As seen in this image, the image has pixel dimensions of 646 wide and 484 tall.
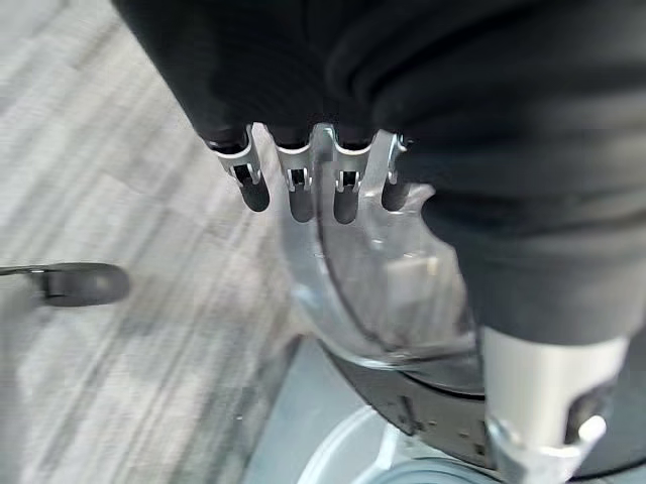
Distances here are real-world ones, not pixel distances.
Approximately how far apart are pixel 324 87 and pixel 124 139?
623 millimetres

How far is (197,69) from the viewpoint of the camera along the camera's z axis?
0.228ft

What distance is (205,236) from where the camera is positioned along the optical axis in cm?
60.8

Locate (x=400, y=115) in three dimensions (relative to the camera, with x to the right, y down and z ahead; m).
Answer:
(0.014, -0.029, 0.063)

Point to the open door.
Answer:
[373,292]

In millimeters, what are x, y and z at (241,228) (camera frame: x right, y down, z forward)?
(-181, -67, 649)

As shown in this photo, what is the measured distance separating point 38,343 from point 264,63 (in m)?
0.60

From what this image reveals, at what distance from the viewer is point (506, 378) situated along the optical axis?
74mm

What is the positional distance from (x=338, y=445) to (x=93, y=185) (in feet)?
1.83

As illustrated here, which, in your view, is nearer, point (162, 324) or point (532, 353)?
point (532, 353)

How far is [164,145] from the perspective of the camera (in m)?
0.58

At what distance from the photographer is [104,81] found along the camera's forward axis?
543 millimetres

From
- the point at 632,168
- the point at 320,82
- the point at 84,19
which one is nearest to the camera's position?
the point at 632,168

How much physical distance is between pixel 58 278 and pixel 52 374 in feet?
0.50

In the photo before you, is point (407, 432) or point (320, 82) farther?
point (407, 432)

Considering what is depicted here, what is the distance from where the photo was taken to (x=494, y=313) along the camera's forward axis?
0.07 m

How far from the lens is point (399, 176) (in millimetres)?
76

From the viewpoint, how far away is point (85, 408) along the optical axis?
488mm
